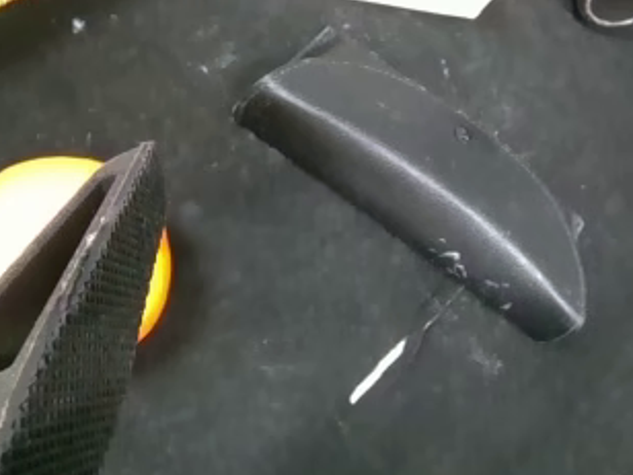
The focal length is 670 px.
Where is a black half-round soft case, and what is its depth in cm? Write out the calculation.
Position in the image: (418, 196)
Endpoints: (279, 66), (584, 290)
Apparent span = sqrt((584 - 279)^2 + (290 - 66)^2) = 378 px
Physical span ≈ 16.5 cm
Distance from the camera = focal length * physical span / apparent span = 670 * 16.5 / 378 = 29.2 cm
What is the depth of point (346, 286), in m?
0.294
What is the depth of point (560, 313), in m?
0.286
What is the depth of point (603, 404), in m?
0.317
